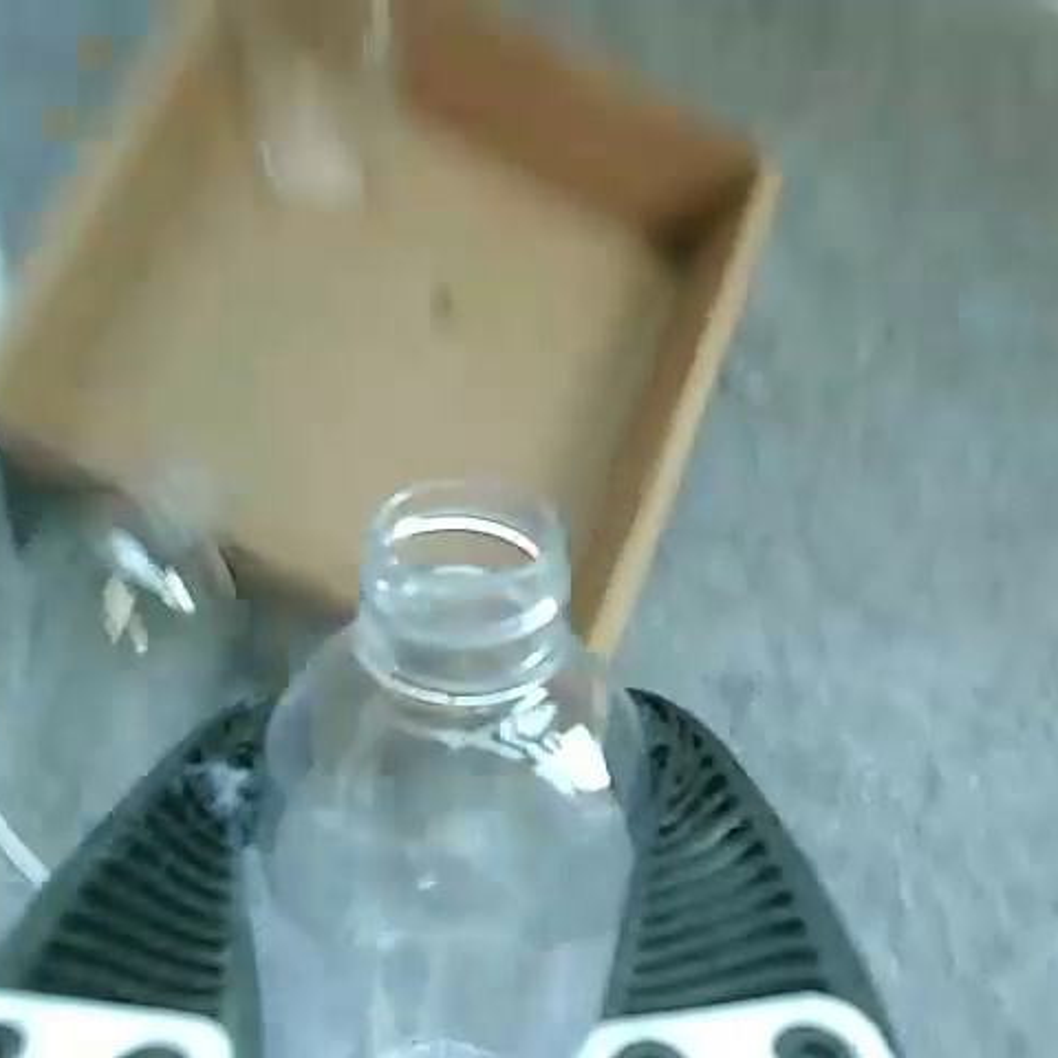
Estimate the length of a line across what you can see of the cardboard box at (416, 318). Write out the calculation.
Physical span ~ 15.6 cm
Opposite edges: (89, 159), (687, 450)
Span in the image = sqrt((687 - 89)**2 + (450 - 159)**2) = 665 px
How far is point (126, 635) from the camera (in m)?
0.245
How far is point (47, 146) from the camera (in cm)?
27.3
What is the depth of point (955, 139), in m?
0.342
